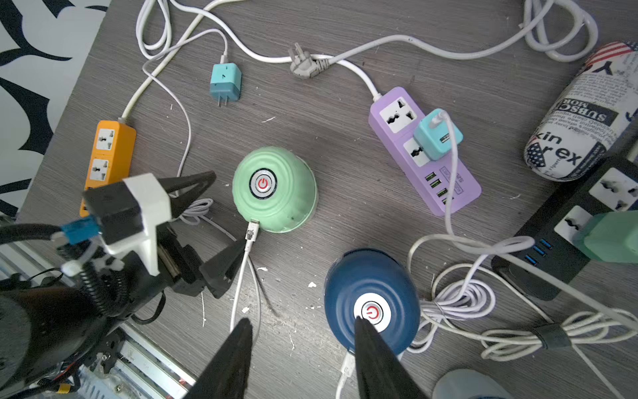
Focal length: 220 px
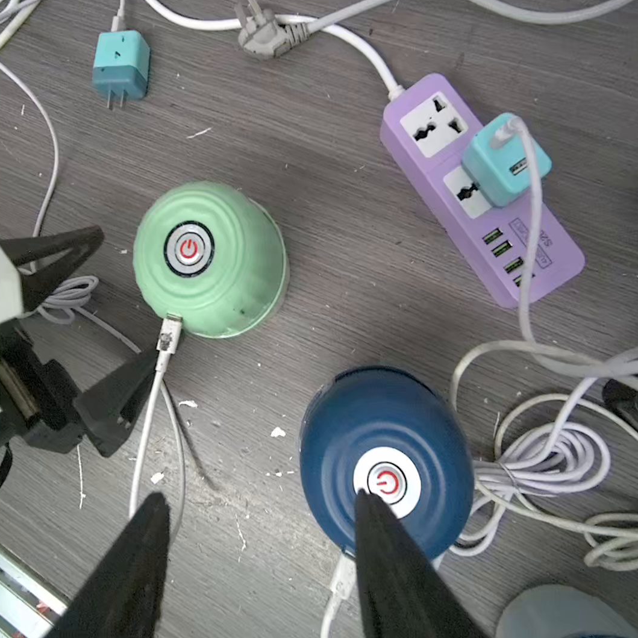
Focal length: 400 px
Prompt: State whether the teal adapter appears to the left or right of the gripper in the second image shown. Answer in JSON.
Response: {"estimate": "right"}

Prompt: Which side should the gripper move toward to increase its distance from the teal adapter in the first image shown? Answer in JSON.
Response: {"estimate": "left"}

